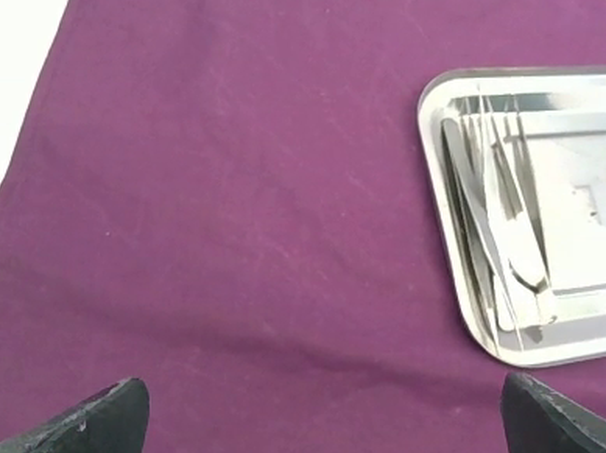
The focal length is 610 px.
Looking at this photo, is the surface at (527, 441) or the surface at (465, 210) farther from where the picture was taken?
Answer: The farther one is the surface at (465, 210).
What's the depth of the surface at (542, 172) in this frame, in metres?
Answer: Close to 0.327m.
Quick one: depth of the surface at (288, 49), in metres?
Answer: Roughly 0.332m.
I want to know how far the surface at (81, 156) is from the camera. Answer in metres.
Answer: The depth is 0.292m.
Give me the range from the camera to the surface at (226, 35). Answer in metres.
Answer: About 0.329m from the camera.
Could you tell me how far apart the surface at (288, 49) and the surface at (465, 210) really are, in metres?
Answer: 0.126m
Give me the depth of the surface at (558, 254). Answer in metres.
Answer: Roughly 0.309m.
